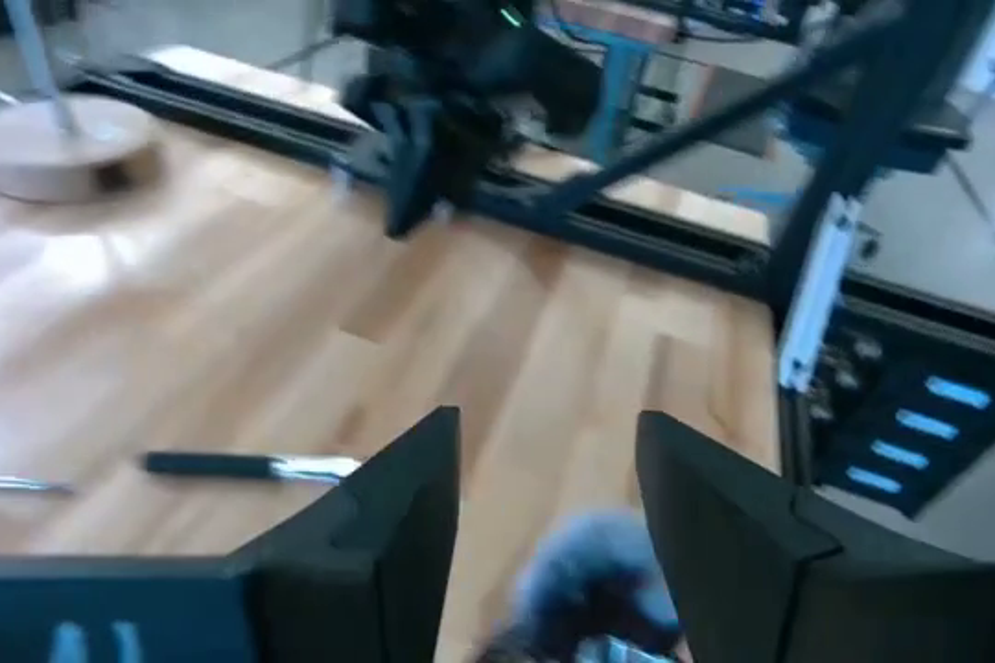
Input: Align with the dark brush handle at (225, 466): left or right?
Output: left
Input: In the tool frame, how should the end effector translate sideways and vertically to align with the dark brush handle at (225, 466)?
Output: left: 16.1 cm and down: 11.8 cm
